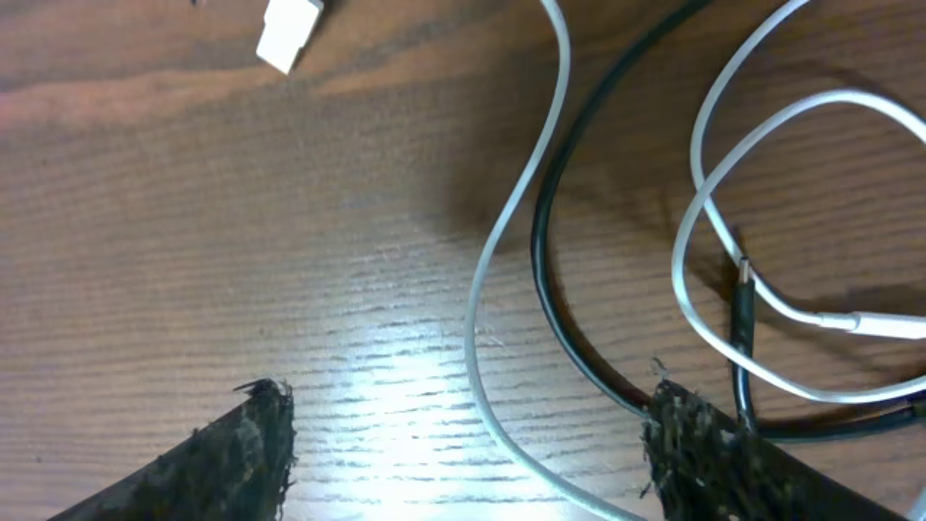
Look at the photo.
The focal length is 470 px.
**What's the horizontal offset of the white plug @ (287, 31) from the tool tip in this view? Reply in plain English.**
About 2.3 inches left.

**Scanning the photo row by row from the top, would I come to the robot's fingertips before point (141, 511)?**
Yes.

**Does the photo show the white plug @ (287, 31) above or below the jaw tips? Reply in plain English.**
The white plug @ (287, 31) appears above the jaw tips in the photo.

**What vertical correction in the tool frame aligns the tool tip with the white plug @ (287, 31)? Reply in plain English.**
Approximately 3.0 inches up.

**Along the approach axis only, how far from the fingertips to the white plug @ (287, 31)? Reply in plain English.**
Approx. 3.9 inches.

